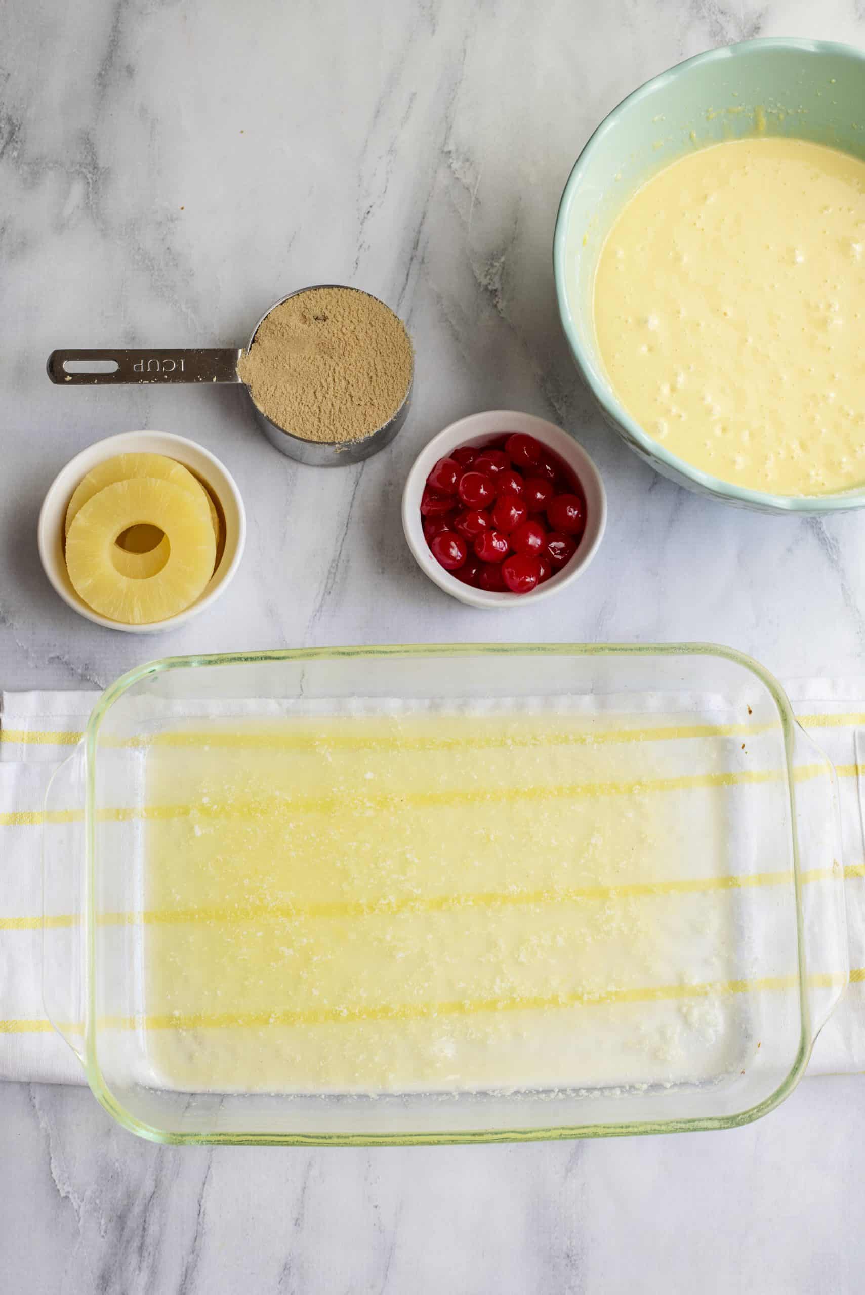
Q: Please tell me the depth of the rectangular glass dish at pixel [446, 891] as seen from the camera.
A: 74.7 centimetres
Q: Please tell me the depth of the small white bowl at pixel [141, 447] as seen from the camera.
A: 77.6 centimetres
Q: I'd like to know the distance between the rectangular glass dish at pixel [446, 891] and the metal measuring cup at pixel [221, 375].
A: 28.2 centimetres
